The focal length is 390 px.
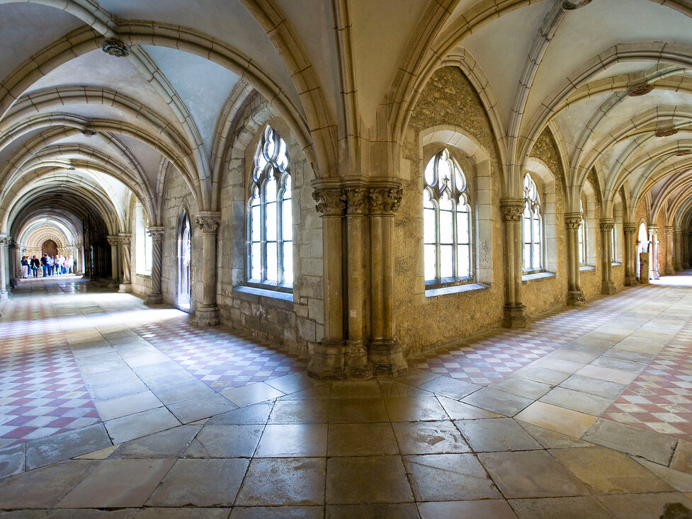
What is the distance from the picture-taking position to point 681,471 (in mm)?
2308

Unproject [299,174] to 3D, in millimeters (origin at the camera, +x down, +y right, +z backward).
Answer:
(-1164, -643, -5297)

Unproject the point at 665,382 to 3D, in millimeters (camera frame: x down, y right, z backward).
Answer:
(1221, 3161, -3899)

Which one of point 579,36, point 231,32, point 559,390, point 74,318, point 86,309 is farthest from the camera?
point 86,309

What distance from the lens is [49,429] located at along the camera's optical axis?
2.95 meters

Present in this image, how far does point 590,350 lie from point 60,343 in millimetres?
7770

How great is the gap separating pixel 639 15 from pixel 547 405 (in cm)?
554

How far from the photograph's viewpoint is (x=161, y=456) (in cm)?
250

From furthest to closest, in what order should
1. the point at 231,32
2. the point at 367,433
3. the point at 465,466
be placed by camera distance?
1. the point at 231,32
2. the point at 367,433
3. the point at 465,466

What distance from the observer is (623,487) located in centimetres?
216

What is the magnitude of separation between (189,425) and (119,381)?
1.65 m

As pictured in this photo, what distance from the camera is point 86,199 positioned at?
58.1 ft

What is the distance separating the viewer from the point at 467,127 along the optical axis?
20.0 ft

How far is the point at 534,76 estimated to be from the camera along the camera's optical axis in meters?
6.20

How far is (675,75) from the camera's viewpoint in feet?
24.5

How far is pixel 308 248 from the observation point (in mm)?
5023

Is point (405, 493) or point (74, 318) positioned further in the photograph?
point (74, 318)

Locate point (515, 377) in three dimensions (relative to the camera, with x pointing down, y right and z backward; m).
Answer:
(1.24, 1.77, -4.08)

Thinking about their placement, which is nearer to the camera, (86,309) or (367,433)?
(367,433)

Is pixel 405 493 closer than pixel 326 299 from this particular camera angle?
Yes

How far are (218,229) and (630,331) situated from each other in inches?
292

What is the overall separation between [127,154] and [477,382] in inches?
394

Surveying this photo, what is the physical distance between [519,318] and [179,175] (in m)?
8.49
